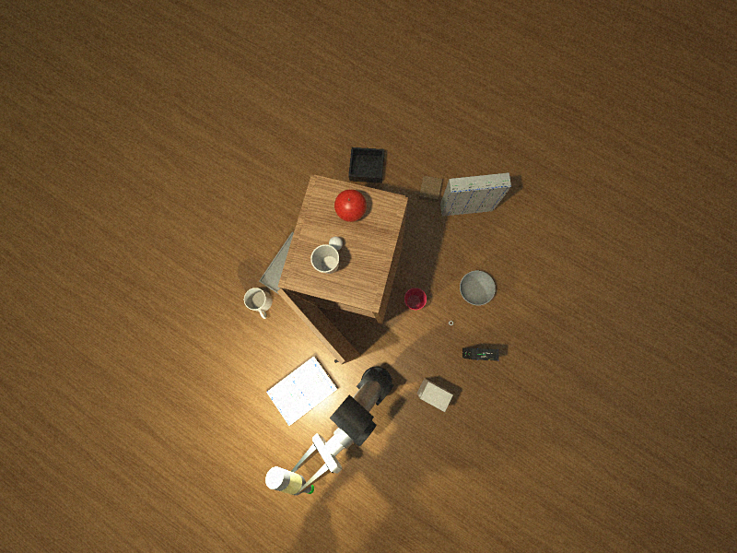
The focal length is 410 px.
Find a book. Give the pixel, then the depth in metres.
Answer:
[301,390], 1.541 metres

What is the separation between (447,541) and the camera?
4.776 ft

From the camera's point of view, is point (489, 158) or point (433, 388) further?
point (489, 158)

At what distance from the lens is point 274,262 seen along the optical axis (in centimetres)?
165.7

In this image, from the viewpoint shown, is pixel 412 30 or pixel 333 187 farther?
pixel 412 30

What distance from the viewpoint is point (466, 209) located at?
1.598 meters

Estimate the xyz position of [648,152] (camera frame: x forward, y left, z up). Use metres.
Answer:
(1.654, -1.131, 0.501)

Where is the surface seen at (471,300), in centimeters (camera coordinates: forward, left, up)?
(157.4, -39.5, -9.4)

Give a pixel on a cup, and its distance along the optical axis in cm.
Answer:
(325, 259), 107.2 cm

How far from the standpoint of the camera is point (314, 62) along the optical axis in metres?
1.802

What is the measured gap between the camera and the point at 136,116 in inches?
71.04

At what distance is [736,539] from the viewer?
1408 mm

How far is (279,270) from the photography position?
1.650 metres

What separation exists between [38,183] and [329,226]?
4.984 feet

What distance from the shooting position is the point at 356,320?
1604mm

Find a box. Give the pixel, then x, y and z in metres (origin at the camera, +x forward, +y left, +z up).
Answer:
[480, 354], at (1.385, -0.379, -0.264)

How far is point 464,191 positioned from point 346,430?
861 mm

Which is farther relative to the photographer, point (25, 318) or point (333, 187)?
point (25, 318)

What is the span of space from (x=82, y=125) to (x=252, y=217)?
90.1 cm

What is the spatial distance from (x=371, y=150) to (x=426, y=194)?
0.936 feet
